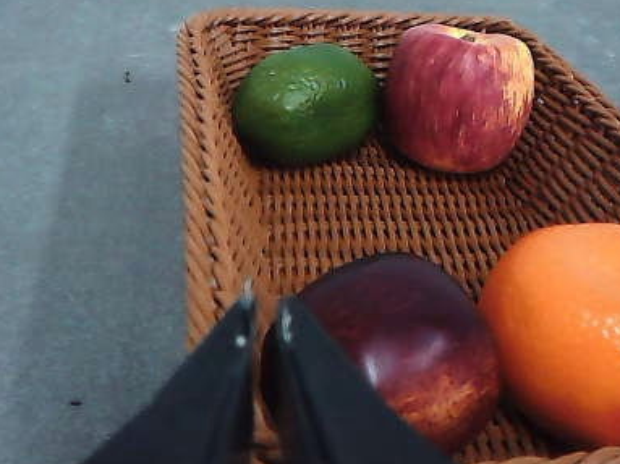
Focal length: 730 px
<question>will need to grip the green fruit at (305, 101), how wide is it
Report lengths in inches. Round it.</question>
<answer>Just about 3 inches.</answer>
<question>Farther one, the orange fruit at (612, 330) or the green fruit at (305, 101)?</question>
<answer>The green fruit.</answer>
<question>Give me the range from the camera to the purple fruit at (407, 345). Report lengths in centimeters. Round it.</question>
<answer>It's 20 centimeters away.</answer>
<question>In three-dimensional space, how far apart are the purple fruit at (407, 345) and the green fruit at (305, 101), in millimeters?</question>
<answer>Roughly 161 millimeters.</answer>
